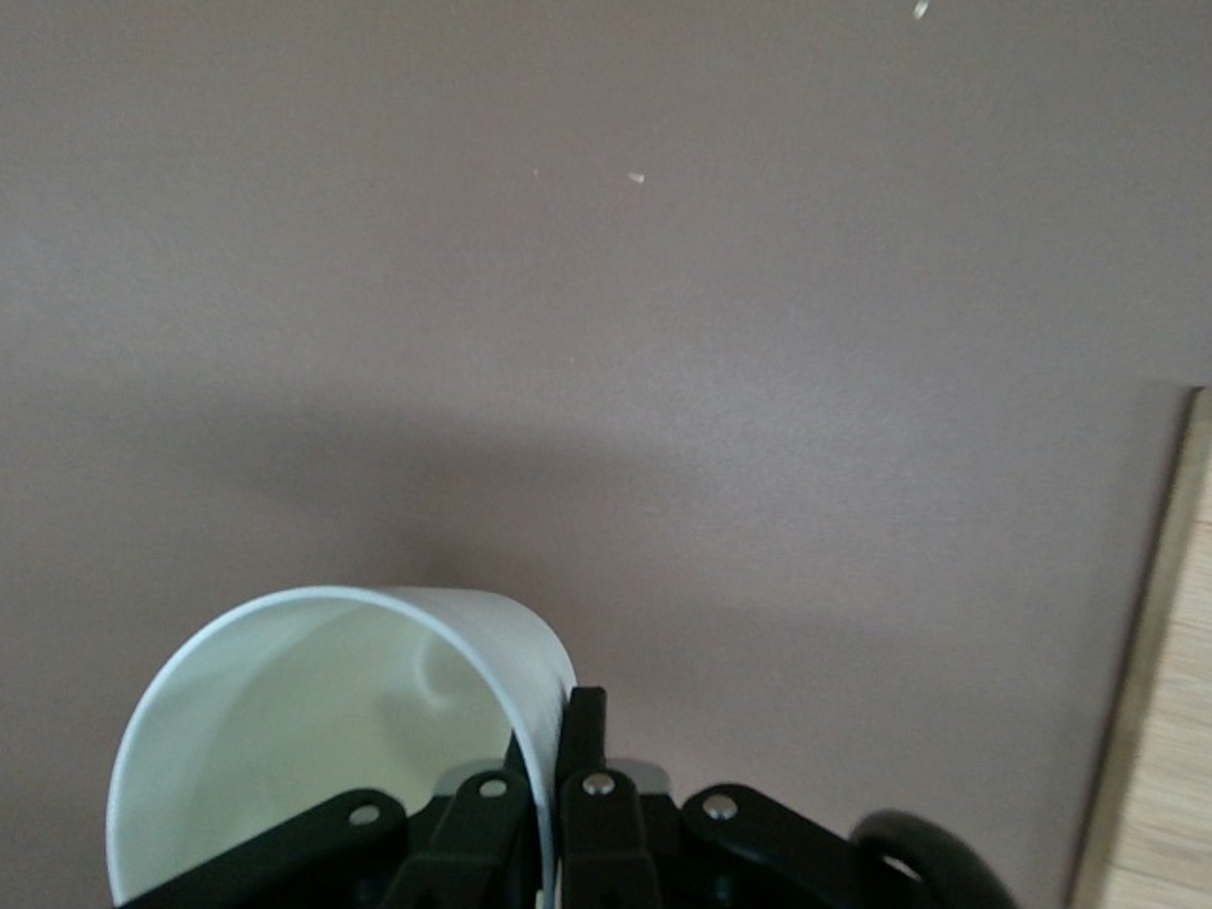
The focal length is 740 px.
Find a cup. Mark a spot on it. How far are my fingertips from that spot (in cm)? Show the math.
Where the fingertips would meet: pixel (562, 724), depth ≈ 16.4 cm
Cup: pixel (317, 692), depth ≈ 18.1 cm
Forward = object depth - fingertip depth = 18.1 - 16.4 = 1.7 cm
Right of the fingertips ≈ -6.2 cm
Down from the fingertips ≈ -0.1 cm
Distance = √(forward² + right² + down²) = √(1.7² + (-6.2)² + (-0.1)²) = 6.4 cm
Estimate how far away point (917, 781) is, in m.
0.282
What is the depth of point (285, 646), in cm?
16.9
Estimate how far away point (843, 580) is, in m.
0.282
